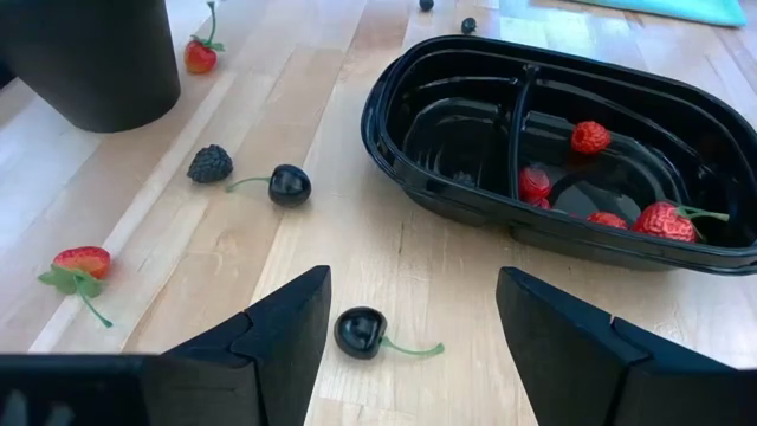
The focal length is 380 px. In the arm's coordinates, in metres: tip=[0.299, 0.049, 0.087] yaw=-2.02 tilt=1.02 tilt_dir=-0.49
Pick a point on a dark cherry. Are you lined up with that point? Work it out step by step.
Dark cherry: at (357, 331)
Where the gripper would land, going straight down: (390, 380)
Error right in the picture: about -0.017 m
Error up in the picture: about 0.016 m
Picture right, in the arm's axes = (cos(yaw), sin(yaw)) = (cos(-2.02), sin(-2.02)) = (-0.434, -0.901)
Picture up, in the arm's axes = (-sin(yaw), cos(yaw)) = (0.901, -0.434)
Move = error right * picture right + error up * picture up = -0.017 * (-0.434, -0.901) + 0.016 * (0.901, -0.434) = (0.022, 0.008) m
Target = tip + move = (0.299, 0.049) + (0.022, 0.008) = (0.321, 0.057) m
Distance to move = sqrt(0.022^2 + 0.008^2) = 0.023 m
Lined up (within 0.02 m)? 0.023 >= 0.02, so no
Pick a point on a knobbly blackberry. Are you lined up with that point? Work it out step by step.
Knobbly blackberry: at (209, 163)
Where the gripper would land, going straight down: (390, 380)
Error right in the picture: about -0.112 m
Error up in the picture: about 0.120 m
Picture right, in the arm's axes = (cos(yaw), sin(yaw)) = (cos(-2.02), sin(-2.02)) = (-0.434, -0.901)
Picture up, in the arm's axes = (-sin(yaw), cos(yaw)) = (0.901, -0.434)
Move = error right * picture right + error up * picture up = -0.112 * (-0.434, -0.901) + 0.120 * (0.901, -0.434) = (0.157, 0.049) m
Target = tip + move = (0.299, 0.049) + (0.157, 0.049) = (0.456, 0.098) m
Distance to move = sqrt(0.157^2 + 0.049^2) = 0.164 m
Lined up (within 0.02 m)? 0.164 >= 0.02, so no
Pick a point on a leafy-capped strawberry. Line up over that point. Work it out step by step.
Leafy-capped strawberry: at (82, 260)
Where the gripper would land, going straight down: (390, 380)
Error right in the picture: about -0.158 m
Error up in the picture: about 0.048 m
Picture right, in the arm's axes = (cos(yaw), sin(yaw)) = (cos(-2.02), sin(-2.02)) = (-0.434, -0.901)
Picture up, in the arm's axes = (-sin(yaw), cos(yaw)) = (0.901, -0.434)
Move = error right * picture right + error up * picture up = -0.158 * (-0.434, -0.901) + 0.048 * (0.901, -0.434) = (0.112, 0.122) m
Target = tip + move = (0.299, 0.049) + (0.112, 0.122) = (0.411, 0.171) m
Distance to move = sqrt(0.112^2 + 0.122^2) = 0.166 m
Lined up to begin with (within 0.02 m)? 0.166 >= 0.02, so no
